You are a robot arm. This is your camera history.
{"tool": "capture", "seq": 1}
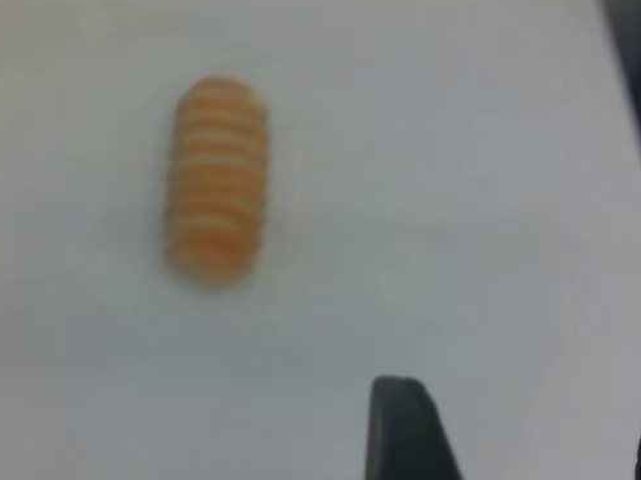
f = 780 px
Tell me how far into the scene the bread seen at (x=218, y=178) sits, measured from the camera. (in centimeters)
It's roughly 46.6 cm from the lens.
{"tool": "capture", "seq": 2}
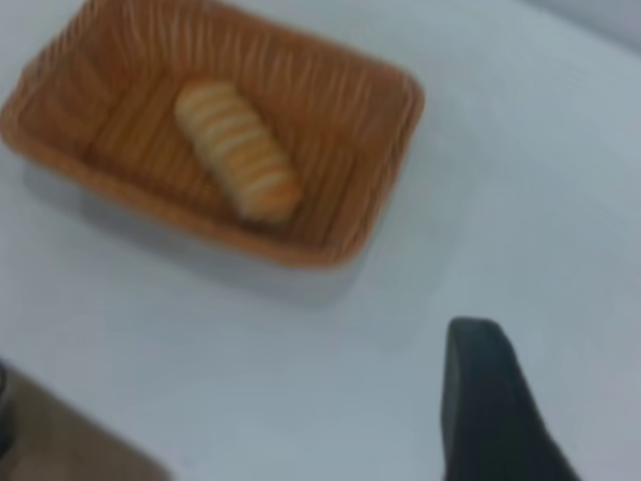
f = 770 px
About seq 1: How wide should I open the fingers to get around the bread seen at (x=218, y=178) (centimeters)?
About 6.2 cm.
